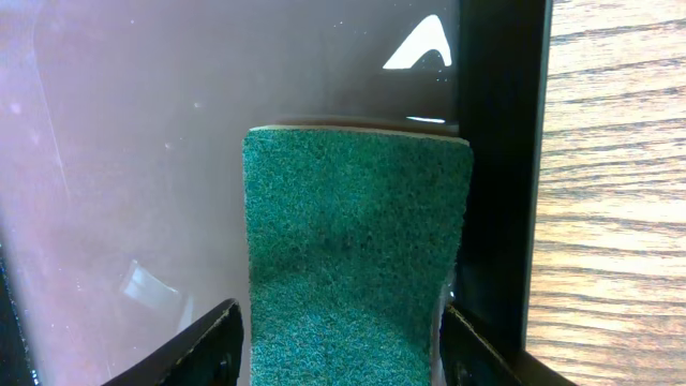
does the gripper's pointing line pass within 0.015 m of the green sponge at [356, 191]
No

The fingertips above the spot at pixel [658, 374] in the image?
Yes

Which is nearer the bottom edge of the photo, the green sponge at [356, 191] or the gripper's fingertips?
The gripper's fingertips

